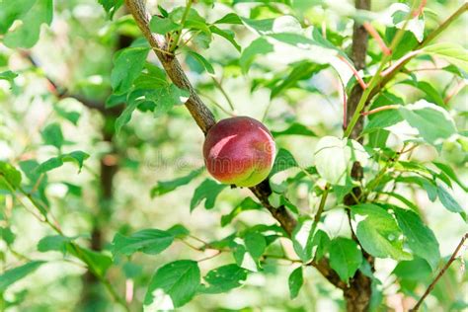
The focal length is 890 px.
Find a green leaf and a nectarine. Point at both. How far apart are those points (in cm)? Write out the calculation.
Green leaf: at (142, 242), depth ≈ 72.9 cm
Nectarine: at (239, 151), depth ≈ 67.8 cm
Offset across the image ≈ 10.8 cm
Depth offset = 72.9 - 67.8 = 5.1 cm
Total distance = √(offset across the image² + depth offset²) = √(10.8² + 5.1²) = 11.9 cm
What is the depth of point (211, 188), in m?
0.80
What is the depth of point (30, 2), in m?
0.64
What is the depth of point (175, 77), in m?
0.66
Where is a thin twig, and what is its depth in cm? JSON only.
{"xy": [320, 207], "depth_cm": 68.7}
